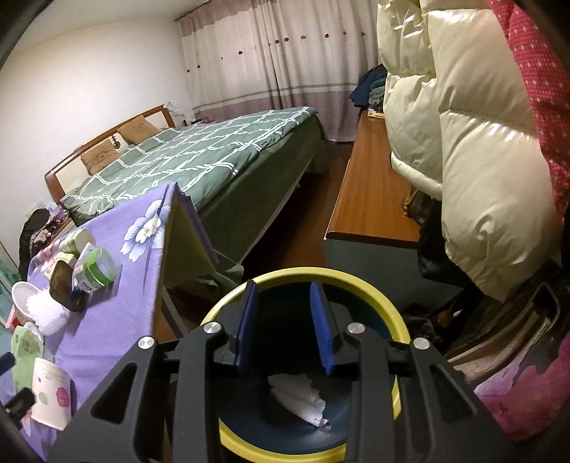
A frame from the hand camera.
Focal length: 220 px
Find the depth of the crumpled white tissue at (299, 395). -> 0.318 m
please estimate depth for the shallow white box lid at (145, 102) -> Not in this picture
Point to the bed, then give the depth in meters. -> (200, 157), 1.155 m
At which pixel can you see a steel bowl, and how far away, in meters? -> No steel bowl in view
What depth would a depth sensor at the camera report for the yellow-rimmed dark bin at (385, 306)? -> 0.207 m
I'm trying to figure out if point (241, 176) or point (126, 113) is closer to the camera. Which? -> Point (241, 176)
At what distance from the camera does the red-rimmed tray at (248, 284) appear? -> No red-rimmed tray in view
